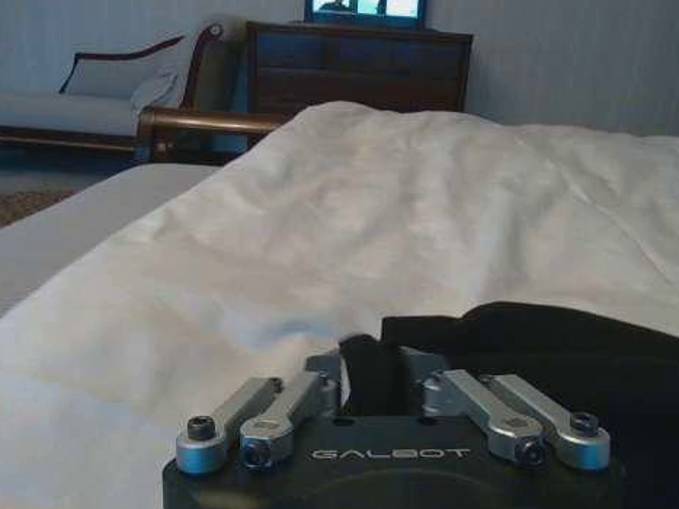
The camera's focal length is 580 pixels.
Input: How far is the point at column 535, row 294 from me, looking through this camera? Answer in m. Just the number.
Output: 0.4
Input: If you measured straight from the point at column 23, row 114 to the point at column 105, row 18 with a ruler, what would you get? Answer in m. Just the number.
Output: 0.9
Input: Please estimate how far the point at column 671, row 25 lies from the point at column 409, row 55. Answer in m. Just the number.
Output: 1.6
